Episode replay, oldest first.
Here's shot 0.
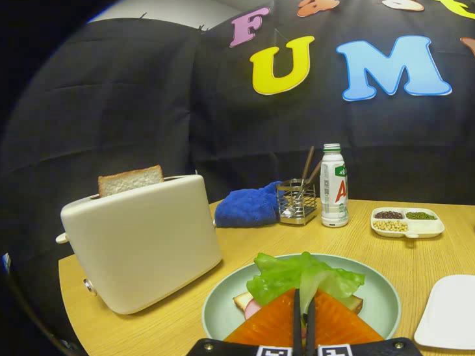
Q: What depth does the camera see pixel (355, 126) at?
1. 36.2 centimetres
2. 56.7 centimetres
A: 2
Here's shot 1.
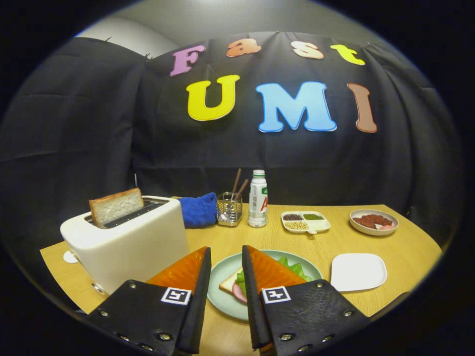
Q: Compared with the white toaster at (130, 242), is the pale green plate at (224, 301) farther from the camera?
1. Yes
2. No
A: 1
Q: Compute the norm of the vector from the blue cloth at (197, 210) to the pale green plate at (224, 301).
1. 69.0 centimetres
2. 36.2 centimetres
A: 2
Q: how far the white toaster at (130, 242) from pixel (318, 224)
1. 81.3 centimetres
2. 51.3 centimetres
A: 2
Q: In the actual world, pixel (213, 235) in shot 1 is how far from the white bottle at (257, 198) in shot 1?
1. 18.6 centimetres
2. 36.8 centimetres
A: 1
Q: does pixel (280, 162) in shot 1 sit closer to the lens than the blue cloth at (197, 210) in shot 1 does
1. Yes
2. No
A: 2
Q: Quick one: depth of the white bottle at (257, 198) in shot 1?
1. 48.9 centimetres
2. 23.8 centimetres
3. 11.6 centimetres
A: 1
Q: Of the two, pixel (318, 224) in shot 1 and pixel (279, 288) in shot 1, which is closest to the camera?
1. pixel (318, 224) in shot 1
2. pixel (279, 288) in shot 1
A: 2
